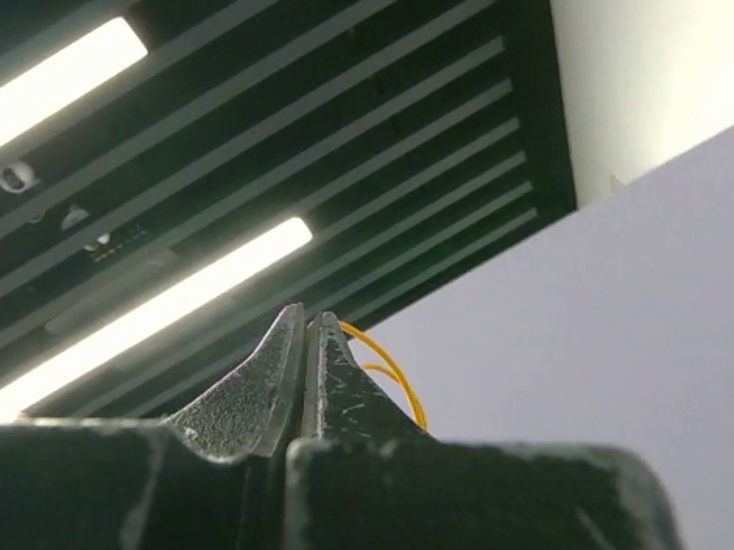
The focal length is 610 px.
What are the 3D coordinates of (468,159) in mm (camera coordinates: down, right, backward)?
(-352, 308, -1866)

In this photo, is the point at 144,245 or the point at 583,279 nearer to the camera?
the point at 583,279

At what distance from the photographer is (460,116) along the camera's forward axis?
5.506ft

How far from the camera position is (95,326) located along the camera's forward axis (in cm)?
172.4

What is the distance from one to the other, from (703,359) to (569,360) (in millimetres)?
140

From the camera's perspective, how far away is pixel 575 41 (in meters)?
1.499

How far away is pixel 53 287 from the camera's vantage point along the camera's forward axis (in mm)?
1598

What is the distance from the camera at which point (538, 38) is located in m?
1.587

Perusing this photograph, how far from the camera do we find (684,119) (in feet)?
4.092

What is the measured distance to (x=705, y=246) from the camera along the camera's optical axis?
2.465 ft

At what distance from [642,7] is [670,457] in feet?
2.956

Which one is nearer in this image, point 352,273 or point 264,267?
point 264,267

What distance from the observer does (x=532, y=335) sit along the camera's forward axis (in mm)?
759

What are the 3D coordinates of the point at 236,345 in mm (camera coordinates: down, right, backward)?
(230, -431, -2000)

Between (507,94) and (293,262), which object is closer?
(507,94)

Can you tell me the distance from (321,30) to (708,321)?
97.3 cm

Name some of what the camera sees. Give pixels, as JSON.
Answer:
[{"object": "yellow strand", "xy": [393, 373]}]

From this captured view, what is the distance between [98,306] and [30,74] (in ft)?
2.386
